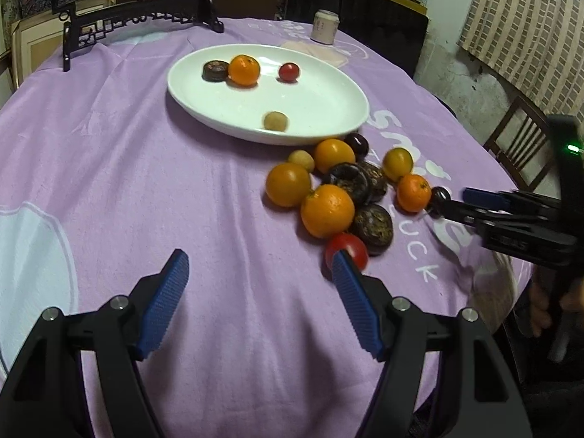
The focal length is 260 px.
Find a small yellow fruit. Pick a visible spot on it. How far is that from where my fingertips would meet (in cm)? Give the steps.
Where the fingertips would meet: pixel (258, 252), depth ≈ 13.1 cm
Small yellow fruit: pixel (274, 120), depth ≈ 25.0 cm
Forward = object depth − fingertip depth = 25.0 − 13.1 = 11.9 cm
Right of the fingertips ≈ 1.6 cm
Down from the fingertips ≈ -10.0 cm
Distance = √(forward² + right² + down²) = √(11.9² + 1.6² + (-10.0)²) = 15.6 cm
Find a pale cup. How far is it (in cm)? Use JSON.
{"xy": [325, 27], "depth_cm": 55.3}
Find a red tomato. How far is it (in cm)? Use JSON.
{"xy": [288, 71], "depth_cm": 34.2}
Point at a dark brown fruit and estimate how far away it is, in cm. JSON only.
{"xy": [215, 70], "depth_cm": 31.8}
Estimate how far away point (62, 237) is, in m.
0.151
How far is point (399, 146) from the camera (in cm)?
30.3
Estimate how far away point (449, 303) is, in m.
0.153
